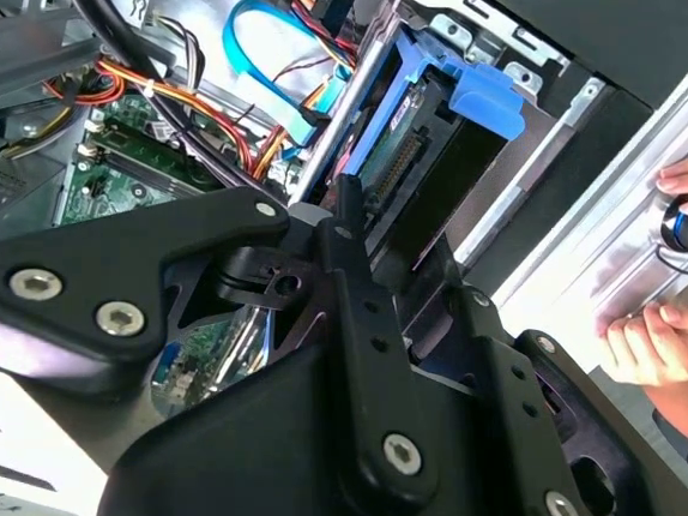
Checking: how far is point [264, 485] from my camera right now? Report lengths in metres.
0.061 metres
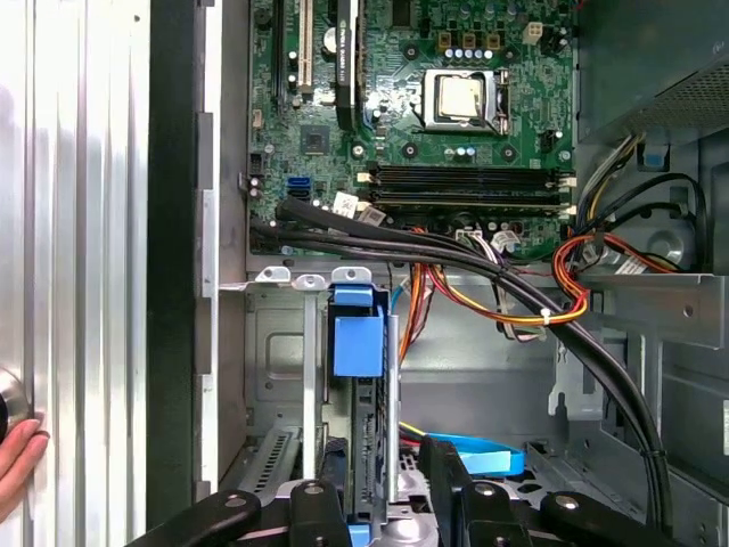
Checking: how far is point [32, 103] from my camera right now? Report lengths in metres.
0.346 metres
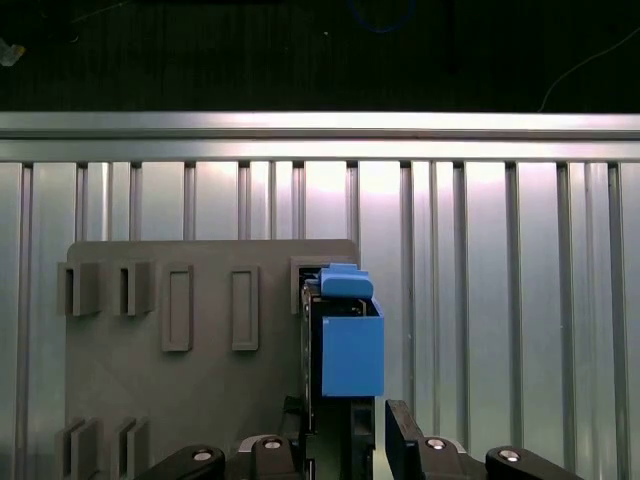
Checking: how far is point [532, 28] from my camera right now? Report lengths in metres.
1.118 metres
